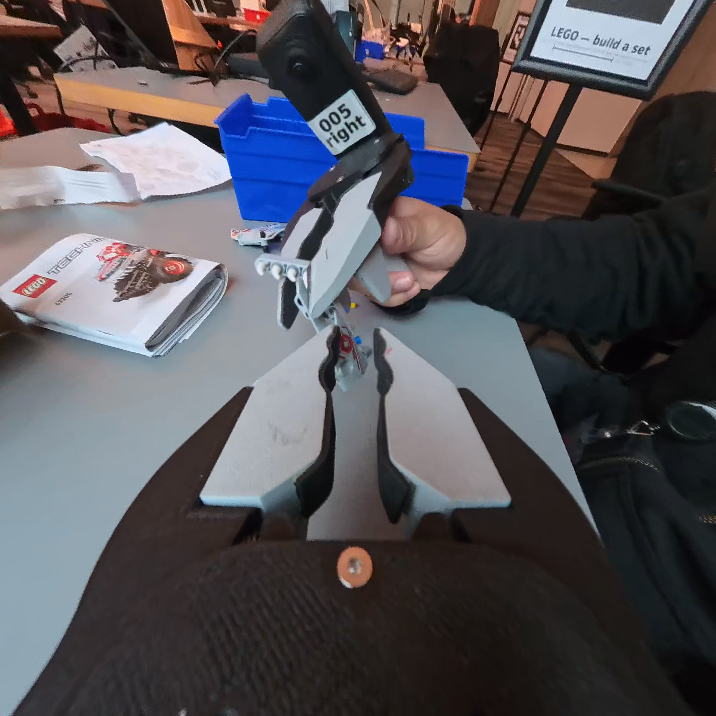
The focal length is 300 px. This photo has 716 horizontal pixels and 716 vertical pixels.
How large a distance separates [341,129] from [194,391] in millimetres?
211

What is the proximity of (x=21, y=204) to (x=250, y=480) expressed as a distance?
0.489 meters

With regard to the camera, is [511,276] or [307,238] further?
[511,276]

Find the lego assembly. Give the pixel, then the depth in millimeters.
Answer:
[285,269], 150 millimeters

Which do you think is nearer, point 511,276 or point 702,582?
point 702,582

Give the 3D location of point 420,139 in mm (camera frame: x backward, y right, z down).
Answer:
(-502, 105, -366)

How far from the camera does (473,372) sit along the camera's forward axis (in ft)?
0.828

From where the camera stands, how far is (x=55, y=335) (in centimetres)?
22.4

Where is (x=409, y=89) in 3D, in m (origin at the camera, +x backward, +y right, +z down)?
(-0.986, 0.170, -0.881)

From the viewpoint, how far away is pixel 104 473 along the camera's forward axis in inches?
6.50

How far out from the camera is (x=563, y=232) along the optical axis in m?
0.289

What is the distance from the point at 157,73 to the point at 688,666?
3.596ft

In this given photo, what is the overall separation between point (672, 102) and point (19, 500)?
1.325 m

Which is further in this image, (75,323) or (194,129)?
(194,129)

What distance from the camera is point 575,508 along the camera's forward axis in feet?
0.204

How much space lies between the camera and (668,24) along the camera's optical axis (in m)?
0.478

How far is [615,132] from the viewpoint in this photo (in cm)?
396.6

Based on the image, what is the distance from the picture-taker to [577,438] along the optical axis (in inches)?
10.50
